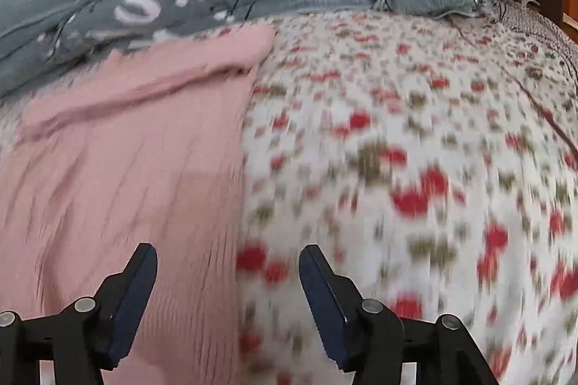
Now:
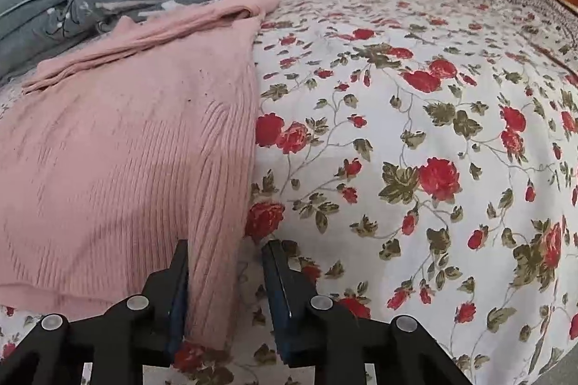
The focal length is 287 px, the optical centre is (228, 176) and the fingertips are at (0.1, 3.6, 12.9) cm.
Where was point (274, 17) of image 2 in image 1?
[267, 73]
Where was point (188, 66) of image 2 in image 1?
[181, 129]
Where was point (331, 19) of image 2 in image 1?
[326, 88]
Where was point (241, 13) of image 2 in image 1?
[232, 70]
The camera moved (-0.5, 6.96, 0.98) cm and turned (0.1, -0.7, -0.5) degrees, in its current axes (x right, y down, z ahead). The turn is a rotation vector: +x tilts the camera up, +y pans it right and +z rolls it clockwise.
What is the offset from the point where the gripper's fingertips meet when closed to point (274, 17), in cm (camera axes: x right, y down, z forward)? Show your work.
Match in image 1: (267, 73)
Lens distortion: too large to triangulate
Estimated depth ≈ 28.4 cm
Right of the camera ≈ 5.2 cm
Down from the camera ≈ -17.9 cm
From the fingertips = (right, down, depth) - fingertips = (5.2, -17.9, 28.4) - (0.1, 3.6, 12.9) = (5.1, -21.5, 15.5) cm
Is that point where the fingertips would close? no
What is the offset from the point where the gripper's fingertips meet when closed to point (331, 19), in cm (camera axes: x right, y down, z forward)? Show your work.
Match in image 1: (326, 88)
Lens distortion: too large to triangulate
Estimated depth ≈ 24.1 cm
Right of the camera ≈ 10.2 cm
Down from the camera ≈ -15.7 cm
From the fingertips = (right, down, depth) - fingertips = (10.2, -15.7, 24.1) - (0.1, 3.6, 12.9) = (10.1, -19.3, 11.2) cm
Is that point where the fingertips would close? no
